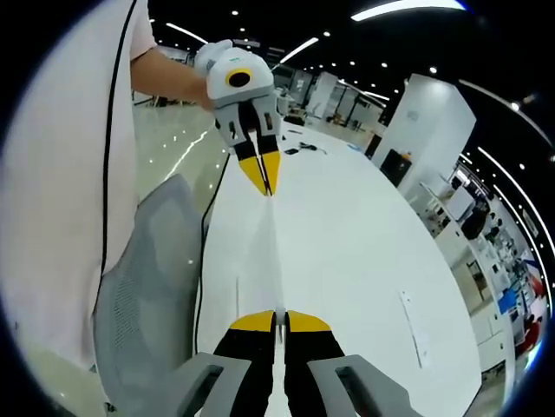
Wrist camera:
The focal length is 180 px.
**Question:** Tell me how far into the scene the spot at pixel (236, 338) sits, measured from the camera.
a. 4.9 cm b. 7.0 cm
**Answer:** b. 7.0 cm

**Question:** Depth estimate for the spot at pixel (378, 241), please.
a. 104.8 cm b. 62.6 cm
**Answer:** b. 62.6 cm

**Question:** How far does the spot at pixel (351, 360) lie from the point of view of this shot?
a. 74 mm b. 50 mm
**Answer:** b. 50 mm

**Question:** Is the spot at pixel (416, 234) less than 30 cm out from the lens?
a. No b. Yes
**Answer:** a. No

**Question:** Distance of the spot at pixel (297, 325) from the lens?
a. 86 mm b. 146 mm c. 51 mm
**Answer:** a. 86 mm

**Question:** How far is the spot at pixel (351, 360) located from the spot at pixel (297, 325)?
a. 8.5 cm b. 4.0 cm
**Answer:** b. 4.0 cm

